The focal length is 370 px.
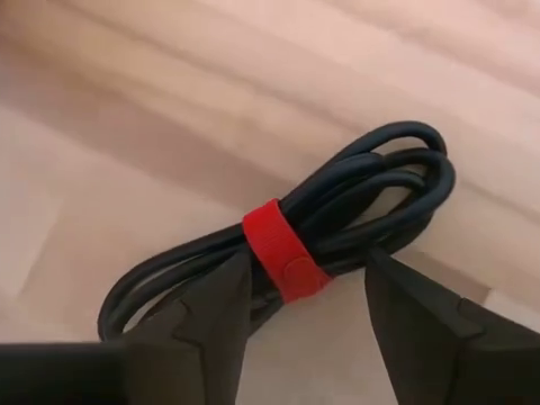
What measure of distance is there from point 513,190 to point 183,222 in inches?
4.51

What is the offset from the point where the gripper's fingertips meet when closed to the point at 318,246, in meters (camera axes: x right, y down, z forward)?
(0.002, -0.006, 0.002)

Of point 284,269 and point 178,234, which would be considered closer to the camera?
point 284,269

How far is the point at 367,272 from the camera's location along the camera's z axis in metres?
0.106

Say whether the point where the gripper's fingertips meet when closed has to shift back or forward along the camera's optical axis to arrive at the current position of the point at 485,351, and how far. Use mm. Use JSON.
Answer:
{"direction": "back", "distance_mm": 54}

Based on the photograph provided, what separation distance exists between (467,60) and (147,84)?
115 millimetres

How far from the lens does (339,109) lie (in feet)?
0.418

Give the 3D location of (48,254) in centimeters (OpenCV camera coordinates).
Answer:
(-8.5, 2.0, 14.0)

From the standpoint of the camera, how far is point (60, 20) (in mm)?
144

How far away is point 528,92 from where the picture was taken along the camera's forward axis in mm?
120

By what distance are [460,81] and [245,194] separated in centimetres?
8.4

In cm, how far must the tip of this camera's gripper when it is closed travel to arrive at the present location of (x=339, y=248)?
1.0

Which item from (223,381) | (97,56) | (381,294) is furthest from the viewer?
(97,56)

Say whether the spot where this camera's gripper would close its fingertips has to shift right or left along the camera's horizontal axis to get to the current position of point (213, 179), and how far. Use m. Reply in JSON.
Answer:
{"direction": "left", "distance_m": 0.034}

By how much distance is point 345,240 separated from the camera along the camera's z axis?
0.110 meters

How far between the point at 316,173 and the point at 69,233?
9.8 centimetres

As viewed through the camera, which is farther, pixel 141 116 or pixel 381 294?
pixel 141 116

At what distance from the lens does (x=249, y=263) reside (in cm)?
9.7

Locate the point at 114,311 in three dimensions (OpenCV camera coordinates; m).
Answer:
(-0.052, 0.036, 0.122)

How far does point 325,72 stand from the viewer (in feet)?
0.422

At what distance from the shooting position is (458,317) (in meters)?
0.066

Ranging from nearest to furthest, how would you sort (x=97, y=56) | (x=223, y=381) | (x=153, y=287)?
(x=223, y=381), (x=153, y=287), (x=97, y=56)

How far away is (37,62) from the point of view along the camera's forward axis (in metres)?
0.146

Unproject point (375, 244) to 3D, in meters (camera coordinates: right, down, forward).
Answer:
(0.032, 0.013, 0.111)

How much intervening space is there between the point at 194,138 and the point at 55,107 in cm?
5.9

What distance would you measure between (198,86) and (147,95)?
20mm

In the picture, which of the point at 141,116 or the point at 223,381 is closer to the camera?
the point at 223,381
